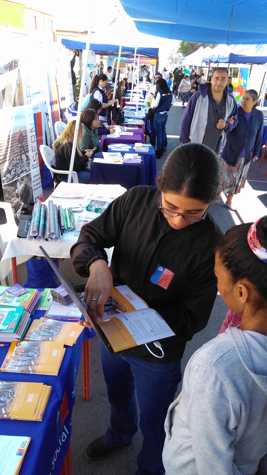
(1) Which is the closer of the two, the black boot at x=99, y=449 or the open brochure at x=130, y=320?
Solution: open brochure
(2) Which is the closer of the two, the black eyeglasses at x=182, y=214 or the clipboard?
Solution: clipboard
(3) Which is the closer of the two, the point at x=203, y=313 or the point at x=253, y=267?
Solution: point at x=253, y=267
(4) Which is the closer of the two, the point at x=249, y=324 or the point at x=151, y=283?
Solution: point at x=249, y=324
